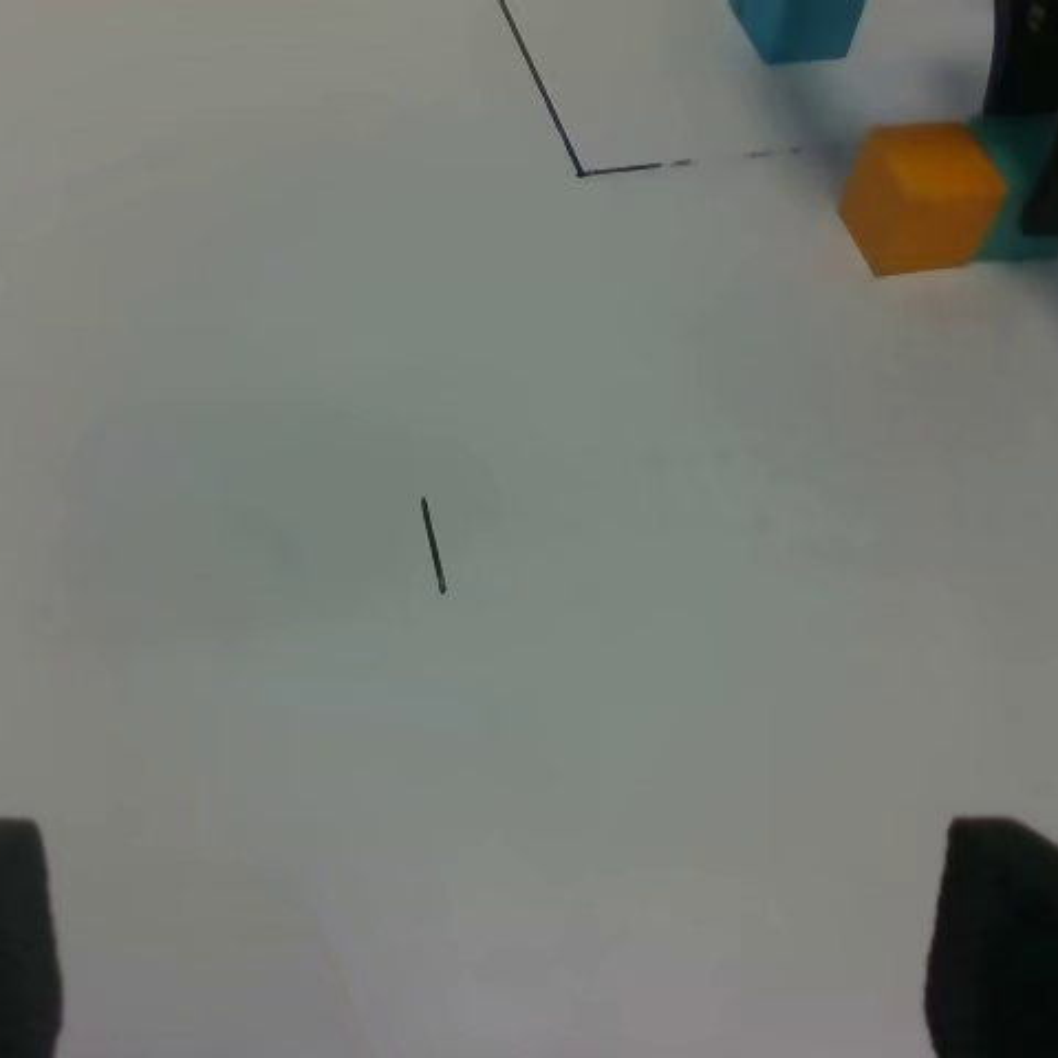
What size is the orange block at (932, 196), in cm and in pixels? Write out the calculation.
True size ≈ 6.1 cm
Endpoints: (844, 204), (1006, 191)
Size in the image = sqrt((1006 - 844)^2 + (204 - 191)^2) = 163 px
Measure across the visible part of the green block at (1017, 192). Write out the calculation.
True size ≈ 5.4 cm
Endpoints: (1013, 118), (1021, 261)
Size in the image = sqrt((1021 - 1013)^2 + (261 - 118)^2) = 143 px
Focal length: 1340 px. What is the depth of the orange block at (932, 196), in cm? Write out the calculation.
Depth = focal length * true size / size in the image = 1340 * 6.1 / 163 = 50.1 cm
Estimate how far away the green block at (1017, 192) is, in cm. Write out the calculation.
Depth = focal length * true size / size in the image = 1340 * 5.4 / 143 = 50.6 cm
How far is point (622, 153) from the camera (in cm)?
55.4
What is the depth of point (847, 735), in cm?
40.5
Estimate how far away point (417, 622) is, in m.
0.42
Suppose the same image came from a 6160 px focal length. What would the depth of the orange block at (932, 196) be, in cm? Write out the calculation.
Depth = focal length * true size / size in the image = 6160 * 6.1 / 163 = 230.5 cm
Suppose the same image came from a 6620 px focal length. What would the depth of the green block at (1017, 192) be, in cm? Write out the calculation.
Depth = focal length * true size / size in the image = 6620 * 5.4 / 143 = 250.0 cm
